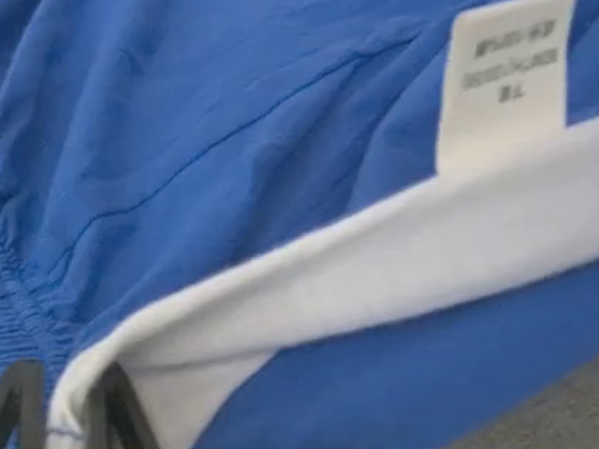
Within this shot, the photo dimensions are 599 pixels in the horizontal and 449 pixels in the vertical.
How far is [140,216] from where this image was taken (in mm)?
168

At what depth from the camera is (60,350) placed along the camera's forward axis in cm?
14.8

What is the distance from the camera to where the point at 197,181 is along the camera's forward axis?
0.172 metres

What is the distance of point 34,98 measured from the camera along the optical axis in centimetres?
19.2

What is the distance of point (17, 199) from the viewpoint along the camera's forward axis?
6.79 inches

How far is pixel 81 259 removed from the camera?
0.517 ft

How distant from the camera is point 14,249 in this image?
0.165 metres

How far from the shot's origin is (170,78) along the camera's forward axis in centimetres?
20.2

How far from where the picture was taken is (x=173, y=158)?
0.586 ft

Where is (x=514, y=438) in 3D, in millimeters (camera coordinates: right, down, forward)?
(50, 52, 184)
